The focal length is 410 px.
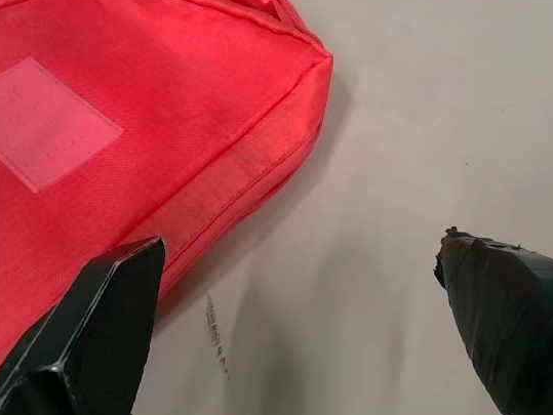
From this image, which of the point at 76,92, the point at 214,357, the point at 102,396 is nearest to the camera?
the point at 102,396

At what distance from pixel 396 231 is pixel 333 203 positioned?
0.03 metres

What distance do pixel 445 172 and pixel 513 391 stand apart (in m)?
0.11

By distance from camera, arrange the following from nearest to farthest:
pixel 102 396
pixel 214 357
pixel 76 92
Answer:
pixel 102 396 < pixel 214 357 < pixel 76 92

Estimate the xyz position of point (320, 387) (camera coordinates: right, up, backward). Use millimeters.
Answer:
(13, -54, -120)

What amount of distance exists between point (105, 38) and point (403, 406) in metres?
0.19

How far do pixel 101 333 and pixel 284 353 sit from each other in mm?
74

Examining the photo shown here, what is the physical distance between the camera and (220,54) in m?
0.17

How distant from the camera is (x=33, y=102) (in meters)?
0.15

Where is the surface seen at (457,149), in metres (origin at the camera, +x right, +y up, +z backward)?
(0.077, 0.025, -0.175)

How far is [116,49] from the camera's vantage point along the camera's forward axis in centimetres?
17.8

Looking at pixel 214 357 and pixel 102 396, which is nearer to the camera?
pixel 102 396

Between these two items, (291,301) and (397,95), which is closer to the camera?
(291,301)

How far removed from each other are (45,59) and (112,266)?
0.471 ft

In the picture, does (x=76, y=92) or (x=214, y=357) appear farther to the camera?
(x=76, y=92)

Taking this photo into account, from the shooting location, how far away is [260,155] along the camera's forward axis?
148 mm

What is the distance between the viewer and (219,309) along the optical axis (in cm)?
13.5

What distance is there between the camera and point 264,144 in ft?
0.49

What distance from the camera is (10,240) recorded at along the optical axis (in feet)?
0.40

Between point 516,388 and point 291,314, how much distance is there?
7.3 centimetres

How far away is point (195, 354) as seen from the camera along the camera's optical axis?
0.13 meters

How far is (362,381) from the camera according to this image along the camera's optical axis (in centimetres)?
12.0

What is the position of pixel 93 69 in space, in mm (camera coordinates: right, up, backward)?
(-78, 59, -171)
